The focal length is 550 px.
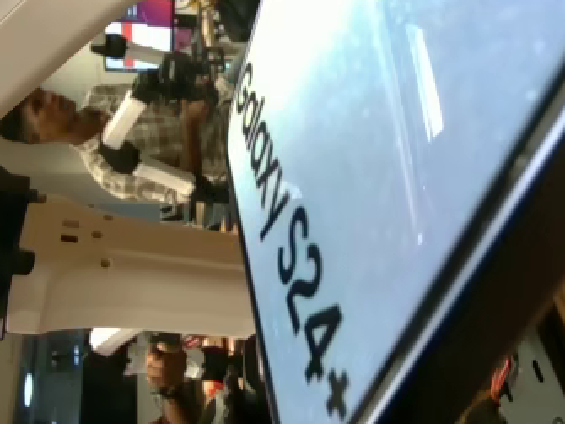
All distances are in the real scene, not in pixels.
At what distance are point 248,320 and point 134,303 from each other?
2.87 inches

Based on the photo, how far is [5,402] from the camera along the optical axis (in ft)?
12.367

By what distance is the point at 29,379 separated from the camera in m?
3.894

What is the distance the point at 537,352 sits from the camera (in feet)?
1.253

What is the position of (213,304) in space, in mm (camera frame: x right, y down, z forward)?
(-41, 55, 321)

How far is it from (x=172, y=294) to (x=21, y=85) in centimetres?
14.6

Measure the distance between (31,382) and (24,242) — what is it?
4.164 metres

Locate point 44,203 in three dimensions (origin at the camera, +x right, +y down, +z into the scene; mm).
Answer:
(-127, -4, 291)

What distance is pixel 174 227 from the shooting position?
1.044 ft

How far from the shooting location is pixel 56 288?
10.87 inches

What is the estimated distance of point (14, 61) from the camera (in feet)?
0.630

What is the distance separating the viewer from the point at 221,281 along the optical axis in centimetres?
31.6

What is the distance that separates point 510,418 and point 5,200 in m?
0.368

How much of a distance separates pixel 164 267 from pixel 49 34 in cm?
14.4

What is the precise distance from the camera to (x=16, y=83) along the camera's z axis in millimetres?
198

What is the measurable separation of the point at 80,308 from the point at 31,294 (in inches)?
1.10

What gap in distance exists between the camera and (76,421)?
3.820 meters

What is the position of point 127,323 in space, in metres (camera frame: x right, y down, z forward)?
(-0.087, 0.063, 0.306)
